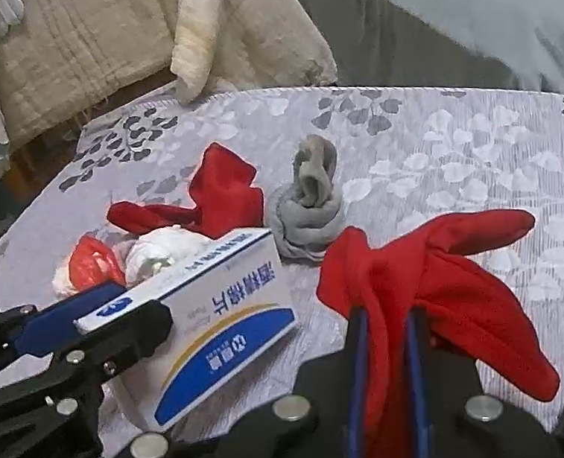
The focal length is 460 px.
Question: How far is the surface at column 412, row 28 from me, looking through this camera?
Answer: 31.5 inches.

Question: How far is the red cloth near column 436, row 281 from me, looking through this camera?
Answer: 4.8 inches.

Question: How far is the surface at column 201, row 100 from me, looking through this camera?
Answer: 21.1 inches.

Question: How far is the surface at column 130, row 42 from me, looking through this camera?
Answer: 22.5 inches.

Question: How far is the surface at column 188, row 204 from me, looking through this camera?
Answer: 15.3 inches.

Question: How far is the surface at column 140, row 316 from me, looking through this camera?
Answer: 6.7 inches.

